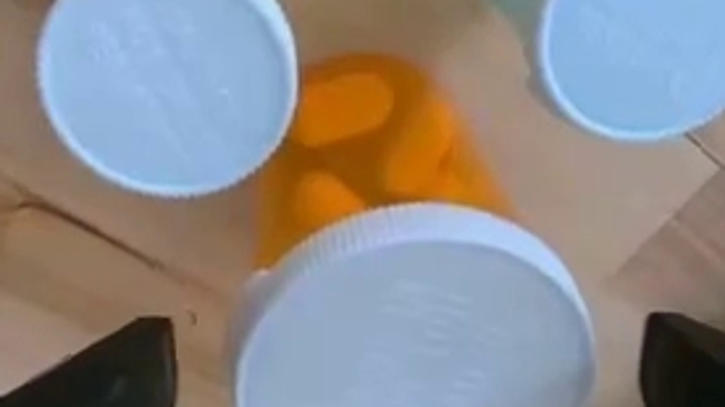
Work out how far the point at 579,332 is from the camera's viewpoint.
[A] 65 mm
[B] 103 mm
B
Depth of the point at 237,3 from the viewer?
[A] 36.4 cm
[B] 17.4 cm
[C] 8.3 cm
C
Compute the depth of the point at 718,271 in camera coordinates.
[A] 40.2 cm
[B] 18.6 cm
B
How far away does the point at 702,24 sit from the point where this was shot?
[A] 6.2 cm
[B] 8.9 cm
B
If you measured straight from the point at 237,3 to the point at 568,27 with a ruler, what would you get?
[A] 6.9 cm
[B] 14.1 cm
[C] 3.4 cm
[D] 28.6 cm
C
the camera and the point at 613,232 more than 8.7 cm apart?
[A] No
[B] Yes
B
